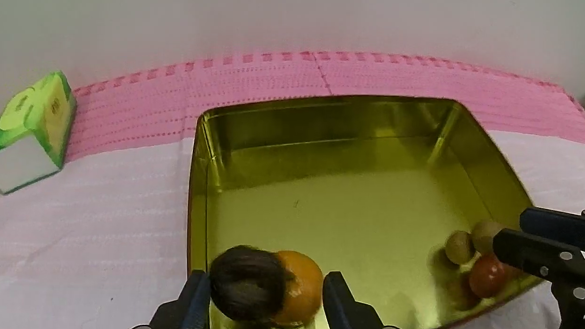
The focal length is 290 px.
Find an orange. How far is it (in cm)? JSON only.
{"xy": [301, 284], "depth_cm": 14.8}
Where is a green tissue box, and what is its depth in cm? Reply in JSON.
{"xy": [28, 133], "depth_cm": 20.7}
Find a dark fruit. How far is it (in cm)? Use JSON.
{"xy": [249, 284], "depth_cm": 11.9}
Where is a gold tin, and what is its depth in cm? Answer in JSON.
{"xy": [358, 213], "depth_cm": 20.9}
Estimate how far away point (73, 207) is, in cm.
22.4
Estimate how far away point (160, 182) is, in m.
0.235
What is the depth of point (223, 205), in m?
0.218
